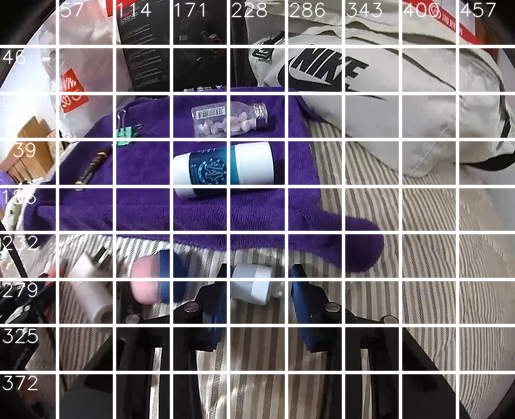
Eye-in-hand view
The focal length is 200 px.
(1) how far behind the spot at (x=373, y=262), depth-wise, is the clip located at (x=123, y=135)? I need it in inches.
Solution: 4.0
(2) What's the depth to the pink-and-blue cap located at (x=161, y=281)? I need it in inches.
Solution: 4.1
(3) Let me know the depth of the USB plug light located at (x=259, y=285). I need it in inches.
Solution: 4.0
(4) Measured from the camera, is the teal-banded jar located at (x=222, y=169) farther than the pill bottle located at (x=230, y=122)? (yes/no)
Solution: no
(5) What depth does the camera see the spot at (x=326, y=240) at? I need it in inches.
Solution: 4.3
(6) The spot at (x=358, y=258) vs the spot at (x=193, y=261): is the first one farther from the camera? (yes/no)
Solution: no
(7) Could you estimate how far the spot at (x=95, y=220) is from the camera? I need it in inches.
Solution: 4.7
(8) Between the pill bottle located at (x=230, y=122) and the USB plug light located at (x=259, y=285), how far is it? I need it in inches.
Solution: 6.4
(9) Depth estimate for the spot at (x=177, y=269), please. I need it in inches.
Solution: 4.5
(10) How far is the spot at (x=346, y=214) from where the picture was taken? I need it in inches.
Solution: 5.9
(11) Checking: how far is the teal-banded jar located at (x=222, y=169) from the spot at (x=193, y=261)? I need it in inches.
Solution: 2.6
